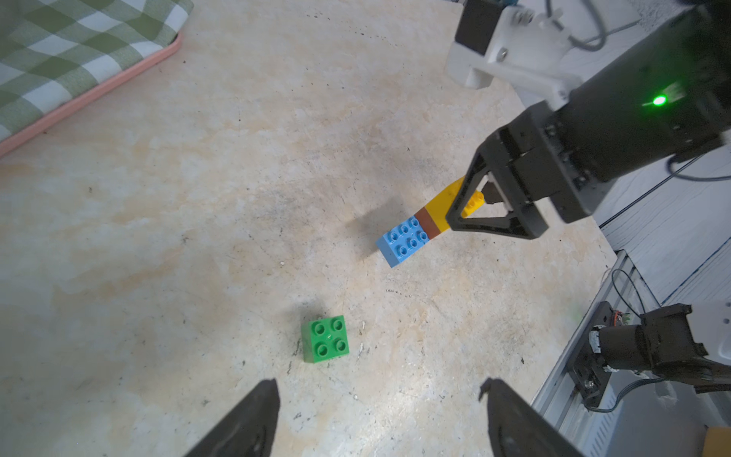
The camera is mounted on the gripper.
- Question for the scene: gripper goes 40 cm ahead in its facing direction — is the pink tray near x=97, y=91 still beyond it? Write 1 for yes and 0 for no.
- 0
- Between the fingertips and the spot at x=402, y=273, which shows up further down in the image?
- The fingertips are further down in the image.
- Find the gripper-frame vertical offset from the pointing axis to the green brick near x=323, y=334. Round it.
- Go 8 cm down.
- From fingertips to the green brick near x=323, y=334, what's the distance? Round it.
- The gap is 13 cm.
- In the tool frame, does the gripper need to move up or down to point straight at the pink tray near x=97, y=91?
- You'd move up.
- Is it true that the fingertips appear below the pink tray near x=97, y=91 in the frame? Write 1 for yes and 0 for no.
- 1.
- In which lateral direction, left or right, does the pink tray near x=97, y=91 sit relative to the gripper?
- Confirmed: left.
